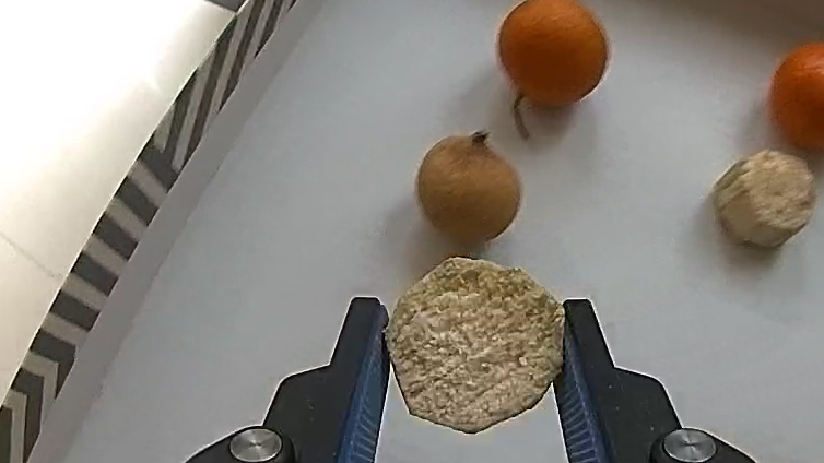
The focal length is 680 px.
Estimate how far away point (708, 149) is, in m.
0.195
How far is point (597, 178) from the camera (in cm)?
19.1
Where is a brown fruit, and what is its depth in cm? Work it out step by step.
Location: (466, 190)
Opposite edges: (433, 146), (501, 232)
Span in pixels = sqrt((501 - 433)^2 + (232 - 146)^2) = 110 px
Physical span ≈ 2.8 cm
Distance = focal length * physical span / span in pixels = 680 * 2.8 / 110 = 17.3 cm
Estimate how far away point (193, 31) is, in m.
1.185
